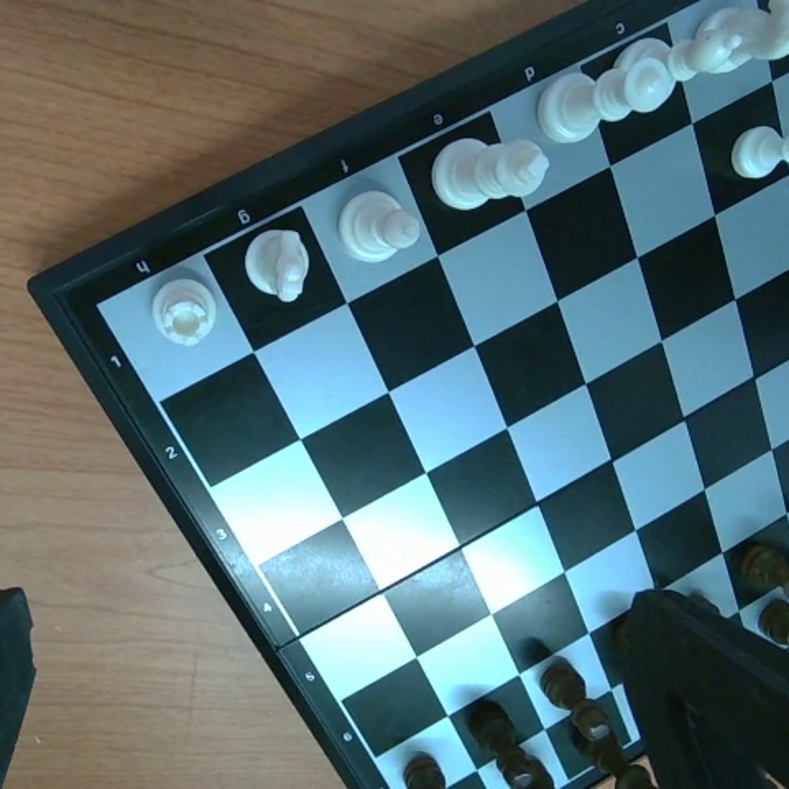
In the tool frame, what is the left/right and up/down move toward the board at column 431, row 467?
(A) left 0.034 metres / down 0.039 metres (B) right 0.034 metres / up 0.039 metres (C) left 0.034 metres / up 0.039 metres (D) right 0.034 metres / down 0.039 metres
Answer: (D)
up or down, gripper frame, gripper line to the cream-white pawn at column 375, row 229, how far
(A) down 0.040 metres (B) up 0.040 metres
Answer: (B)
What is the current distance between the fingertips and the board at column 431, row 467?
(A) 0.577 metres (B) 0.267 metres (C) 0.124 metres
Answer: (C)
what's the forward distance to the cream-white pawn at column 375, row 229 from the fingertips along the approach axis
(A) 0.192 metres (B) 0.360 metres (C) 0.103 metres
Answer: (C)
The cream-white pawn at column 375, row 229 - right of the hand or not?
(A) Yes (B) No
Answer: (A)
